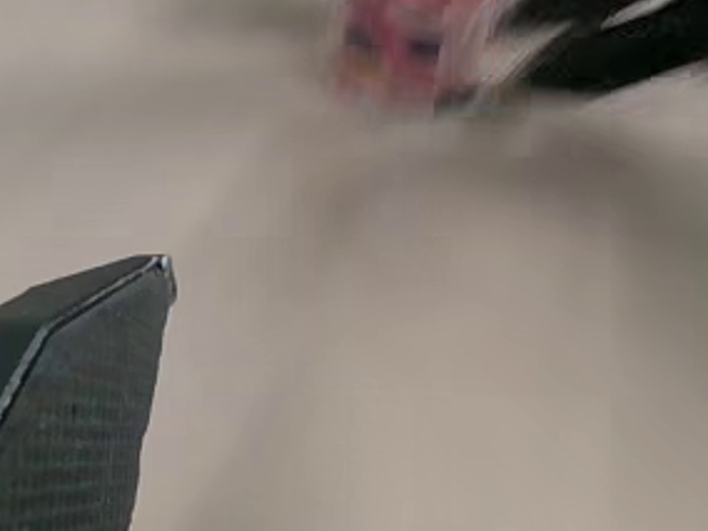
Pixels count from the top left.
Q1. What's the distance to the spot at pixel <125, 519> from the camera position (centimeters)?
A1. That's 9.0 cm.

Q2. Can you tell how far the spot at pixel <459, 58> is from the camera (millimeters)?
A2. 400 mm from the camera.

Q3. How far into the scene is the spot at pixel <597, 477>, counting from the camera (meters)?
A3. The camera is 0.234 m from the spot at pixel <597, 477>.

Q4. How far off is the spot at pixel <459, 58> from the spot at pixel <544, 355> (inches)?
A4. Straight line: 6.7 in.

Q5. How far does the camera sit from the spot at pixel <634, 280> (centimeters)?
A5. Roughly 30.4 cm.

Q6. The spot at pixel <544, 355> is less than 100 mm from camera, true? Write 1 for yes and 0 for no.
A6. 0

